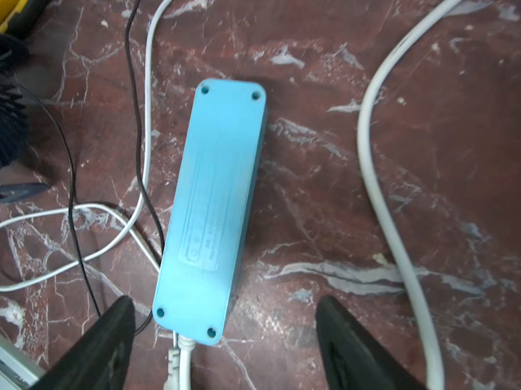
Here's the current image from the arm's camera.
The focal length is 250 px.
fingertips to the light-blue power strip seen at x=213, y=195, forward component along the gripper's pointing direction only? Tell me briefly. About 7.8 cm.
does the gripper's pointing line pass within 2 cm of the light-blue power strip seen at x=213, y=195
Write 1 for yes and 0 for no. 1
